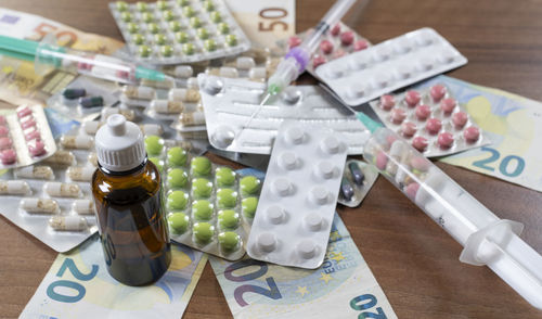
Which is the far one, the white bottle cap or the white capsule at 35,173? the white capsule
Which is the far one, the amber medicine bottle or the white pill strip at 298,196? the white pill strip
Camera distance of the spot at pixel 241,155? 49.3 centimeters
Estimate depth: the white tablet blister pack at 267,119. 50.5 centimeters
